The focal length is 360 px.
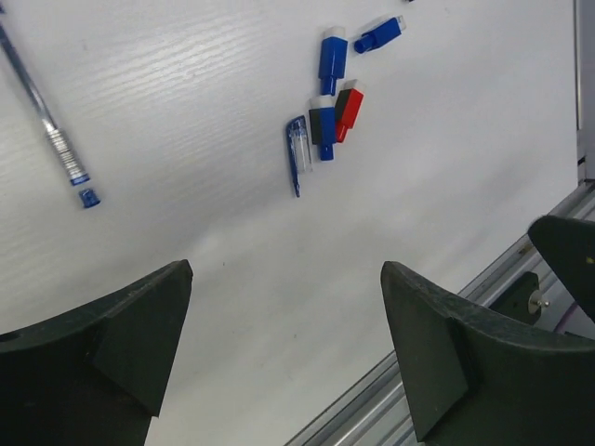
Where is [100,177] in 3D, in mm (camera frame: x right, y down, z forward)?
(-98, -25, 178)

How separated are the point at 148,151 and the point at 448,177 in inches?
9.61

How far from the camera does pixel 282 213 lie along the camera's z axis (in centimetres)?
23.6

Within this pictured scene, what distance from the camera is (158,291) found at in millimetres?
117

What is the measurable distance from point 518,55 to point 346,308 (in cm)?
28.3

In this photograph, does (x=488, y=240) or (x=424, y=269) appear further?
(x=488, y=240)

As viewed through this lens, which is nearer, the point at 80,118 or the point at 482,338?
the point at 482,338

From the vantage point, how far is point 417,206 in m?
0.302

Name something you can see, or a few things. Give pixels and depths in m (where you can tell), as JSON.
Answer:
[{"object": "red cap", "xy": [349, 111], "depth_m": 0.234}, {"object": "aluminium rail", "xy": [502, 288], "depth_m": 0.394}, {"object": "clear blue-clip cap", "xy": [297, 153]}]

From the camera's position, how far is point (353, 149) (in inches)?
10.06

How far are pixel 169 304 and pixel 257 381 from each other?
0.486ft

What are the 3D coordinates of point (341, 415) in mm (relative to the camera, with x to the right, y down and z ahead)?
(35, 157, 303)

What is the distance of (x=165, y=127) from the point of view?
0.189m

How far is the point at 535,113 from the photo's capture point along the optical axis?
1.211 feet

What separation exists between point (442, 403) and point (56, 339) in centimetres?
8.8

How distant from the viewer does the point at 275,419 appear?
0.874ft

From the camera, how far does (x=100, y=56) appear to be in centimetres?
16.8

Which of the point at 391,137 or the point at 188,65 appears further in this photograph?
the point at 391,137
